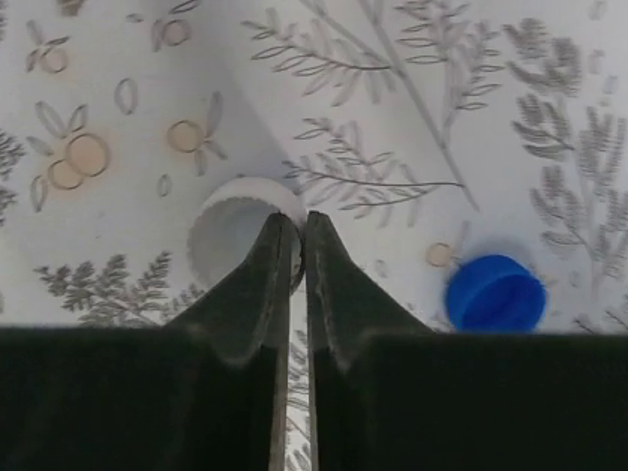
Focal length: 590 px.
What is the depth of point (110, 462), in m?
0.030
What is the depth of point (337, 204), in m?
0.168
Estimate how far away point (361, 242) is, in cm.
17.6
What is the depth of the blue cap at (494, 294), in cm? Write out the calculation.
Physical span: about 3.1 cm
Edge pixels: (445, 294), (546, 294)
Span in the image = 546 - 445 = 101 px
Depth = focal length * physical span / span in the image = 590 * 3.1 / 101 = 18.1 cm
